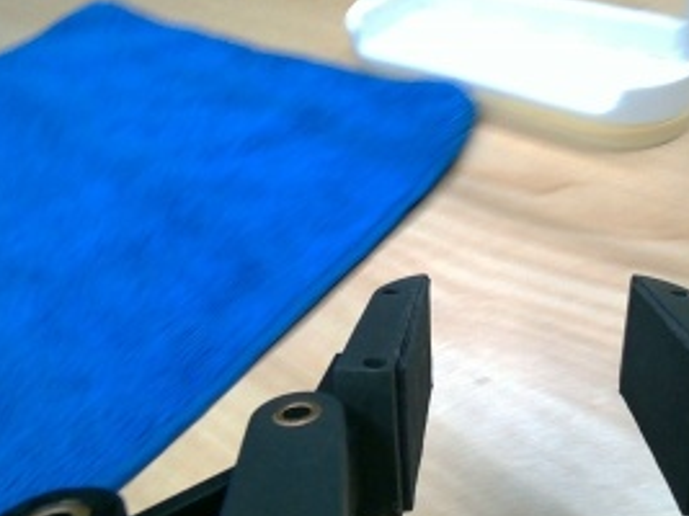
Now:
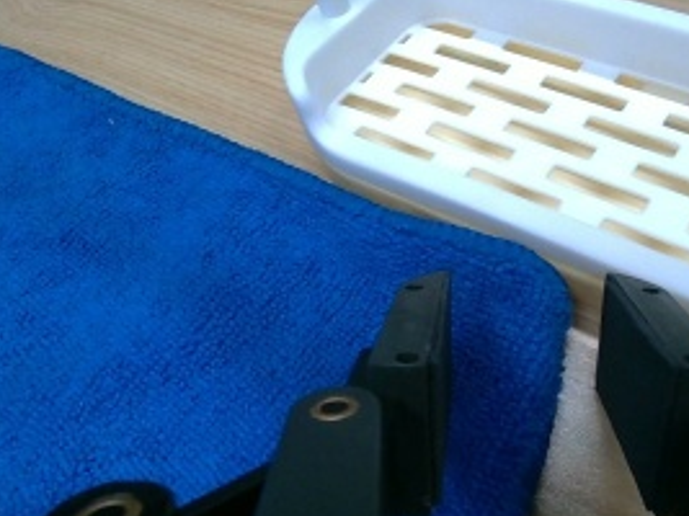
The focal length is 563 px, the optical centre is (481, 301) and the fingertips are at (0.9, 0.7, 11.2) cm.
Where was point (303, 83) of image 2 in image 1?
[358, 22]
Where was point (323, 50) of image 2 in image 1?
[369, 11]
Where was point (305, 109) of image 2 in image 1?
[356, 34]
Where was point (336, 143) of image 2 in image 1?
[369, 49]
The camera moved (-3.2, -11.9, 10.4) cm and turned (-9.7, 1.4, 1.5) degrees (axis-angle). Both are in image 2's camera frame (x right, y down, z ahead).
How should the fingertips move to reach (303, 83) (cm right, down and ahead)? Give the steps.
Same point in image 1: (358, 22)
Lens distortion: small
Without the rotation = (358, 22) rotated by (9.7, -1.4, -1.5) degrees = (320, -107)
Shift in y = -107 - 83 = -190 px
Pixels from centre = -107 - 301 = -408 px
Depth = (focal length * move down - pixels from centre * move ahead) / shift = (563 * (-11.9) - (-408) * 10.4) / (-190) = (-6699.7 - (-4243.2)) / (-190) = -2456.5 / (-190) = 12.9 cm
Right of the camera = (x - centre x) * depth / focal length = (303 - 481) * 12.9 / 563 = -4.1 cm
Down from the camera = (y - centre y) * depth / focal length = (83 - 301) * 12.9 / 563 = -5.0 cm
From the fingertips = (right, down, depth) - fingertips = (-4.1, -5.0, 12.9) - (0.9, 0.7, 11.2) = (-5.0, -5.7, 1.7) cm
Between the fingers? no
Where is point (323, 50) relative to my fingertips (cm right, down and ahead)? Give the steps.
Same point in image 1: (369, 11)
Lens distortion: small
Without the rotation = (369, 11) rotated by (9.7, -1.4, -1.5) degrees = (331, -121)
Shift in y = -121 - 50 = -171 px
Pixels from centre = -121 - 301 = -422 px
Depth = (focal length * move down - pixels from centre * move ahead) / shift = (563 * (-11.9) - (-422) * 10.4) / (-171) = (-6699.7 - (-4388.8)) / (-171) = -2310.9 / (-171) = 13.5 cm
Right of the camera = (x - centre x) * depth / focal length = (323 - 481) * 13.5 / 563 = -3.8 cm
Down from the camera = (y - centre y) * depth / focal length = (50 - 301) * 13.5 / 563 = -6.0 cm
From the fingertips = (right, down, depth) - fingertips = (-3.8, -6.0, 13.5) - (0.9, 0.7, 11.2) = (-4.7, -6.7, 2.3) cm
Between the fingers? no
